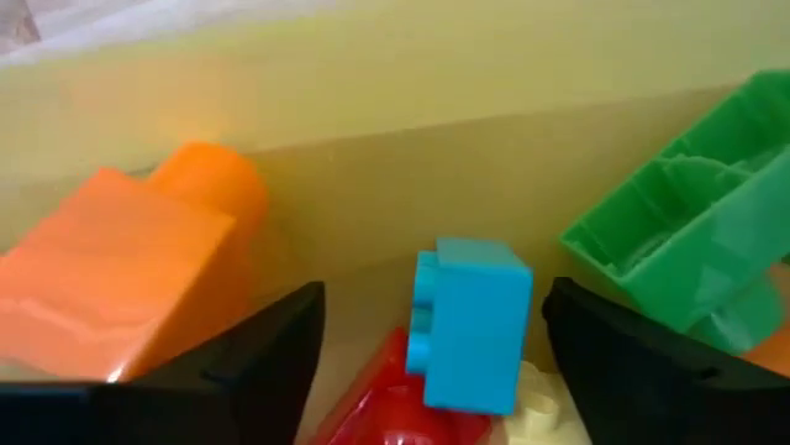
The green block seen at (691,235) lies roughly 6.0 cm from the fingertips.
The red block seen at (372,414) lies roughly 3.4 cm from the fingertips.
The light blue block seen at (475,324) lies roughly 3.0 cm from the fingertips.
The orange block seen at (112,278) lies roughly 7.3 cm from the fingertips.
